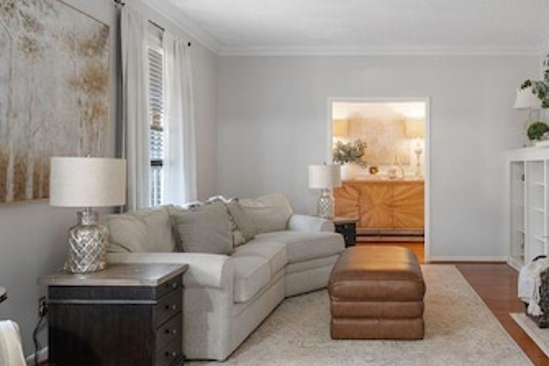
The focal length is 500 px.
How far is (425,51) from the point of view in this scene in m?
6.29

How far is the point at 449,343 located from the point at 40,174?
9.39 ft

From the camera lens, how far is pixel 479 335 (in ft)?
11.1

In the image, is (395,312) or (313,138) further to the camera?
(313,138)

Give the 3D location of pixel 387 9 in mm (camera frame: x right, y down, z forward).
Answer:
(1134, -1723, 4867)

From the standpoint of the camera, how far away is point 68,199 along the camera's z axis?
284cm

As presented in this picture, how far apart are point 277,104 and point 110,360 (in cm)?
449

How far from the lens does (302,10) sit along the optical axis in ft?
16.7

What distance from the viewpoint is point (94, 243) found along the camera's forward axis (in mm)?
3039

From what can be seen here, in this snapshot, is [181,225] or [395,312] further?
[181,225]

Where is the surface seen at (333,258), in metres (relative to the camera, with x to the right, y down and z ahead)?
(0.63, 0.78, 5.13)

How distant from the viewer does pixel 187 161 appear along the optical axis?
5503 millimetres

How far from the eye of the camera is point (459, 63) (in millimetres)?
6258

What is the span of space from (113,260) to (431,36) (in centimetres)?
439

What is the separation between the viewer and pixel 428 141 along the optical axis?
6343 millimetres

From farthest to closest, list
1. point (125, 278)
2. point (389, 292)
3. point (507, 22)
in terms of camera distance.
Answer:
point (507, 22), point (389, 292), point (125, 278)

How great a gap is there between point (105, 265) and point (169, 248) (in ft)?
2.92

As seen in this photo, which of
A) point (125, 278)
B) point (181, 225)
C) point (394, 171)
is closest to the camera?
point (125, 278)

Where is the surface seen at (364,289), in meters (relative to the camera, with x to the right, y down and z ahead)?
(0.64, 0.75, 3.44)

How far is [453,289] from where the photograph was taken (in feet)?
15.5

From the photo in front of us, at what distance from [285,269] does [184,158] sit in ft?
5.38

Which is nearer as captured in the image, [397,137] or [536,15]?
[536,15]

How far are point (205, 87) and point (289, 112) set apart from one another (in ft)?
3.57
